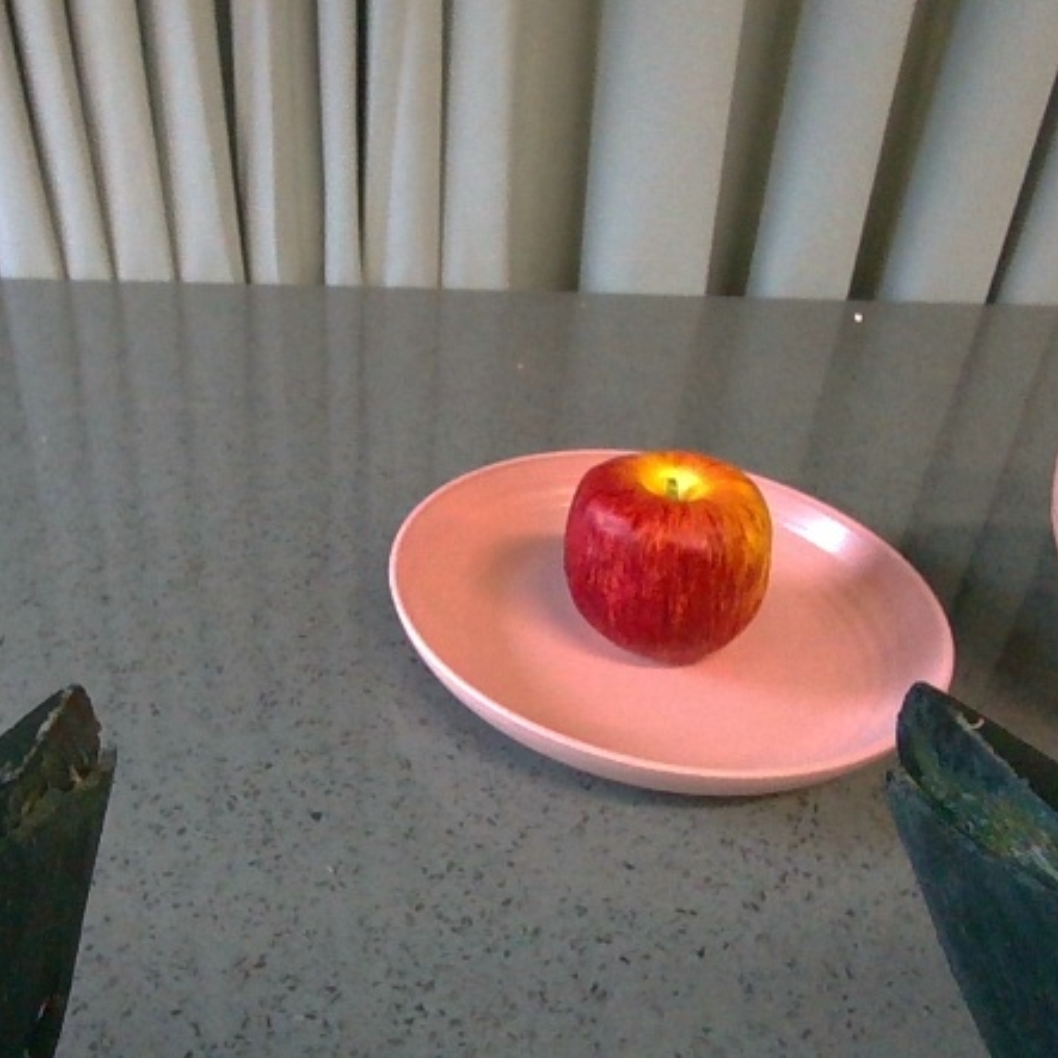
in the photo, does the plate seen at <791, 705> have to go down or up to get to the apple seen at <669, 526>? up
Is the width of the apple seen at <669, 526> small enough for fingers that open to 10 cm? yes
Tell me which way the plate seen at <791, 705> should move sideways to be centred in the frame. left
